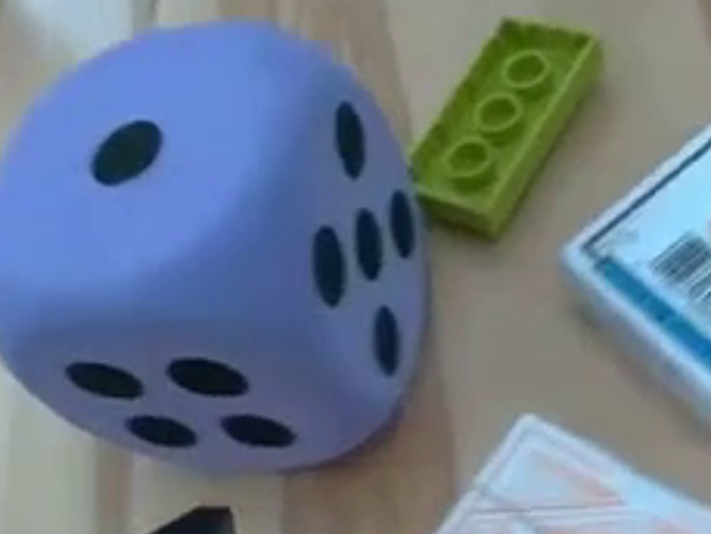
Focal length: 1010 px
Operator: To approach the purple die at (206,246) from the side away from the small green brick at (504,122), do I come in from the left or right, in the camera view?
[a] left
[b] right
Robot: a
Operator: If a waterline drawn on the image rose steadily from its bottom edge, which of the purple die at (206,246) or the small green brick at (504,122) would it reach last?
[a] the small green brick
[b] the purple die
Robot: a
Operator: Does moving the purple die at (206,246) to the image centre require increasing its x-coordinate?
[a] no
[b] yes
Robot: b
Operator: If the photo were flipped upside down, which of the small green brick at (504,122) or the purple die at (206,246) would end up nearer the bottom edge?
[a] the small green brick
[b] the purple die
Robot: a
